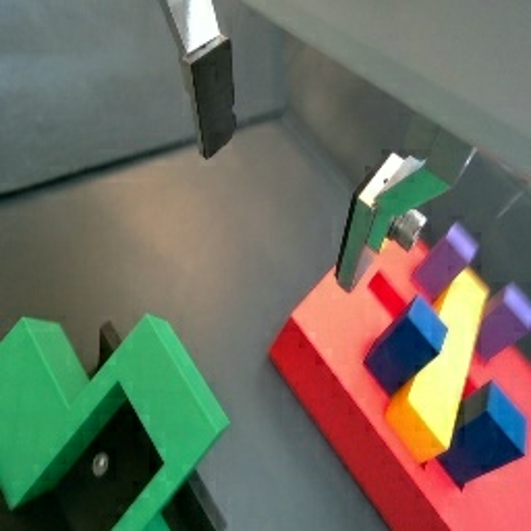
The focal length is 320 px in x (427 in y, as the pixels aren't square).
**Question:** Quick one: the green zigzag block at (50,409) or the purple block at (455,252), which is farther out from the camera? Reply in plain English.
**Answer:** Looking at the purple block at (455,252) and the green zigzag block at (50,409), the one further back is the purple block.

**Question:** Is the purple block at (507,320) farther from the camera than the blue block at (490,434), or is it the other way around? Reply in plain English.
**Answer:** Of the purple block at (507,320) and the blue block at (490,434), the more remote from the camera is the purple block.

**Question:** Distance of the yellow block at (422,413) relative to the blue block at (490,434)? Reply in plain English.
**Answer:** The estimated distance from the yellow block at (422,413) to the blue block at (490,434) is 4.5 cm.

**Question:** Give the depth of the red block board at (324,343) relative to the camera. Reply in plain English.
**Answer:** Measured from the camera, the red block board at (324,343) is 27.1 cm away.

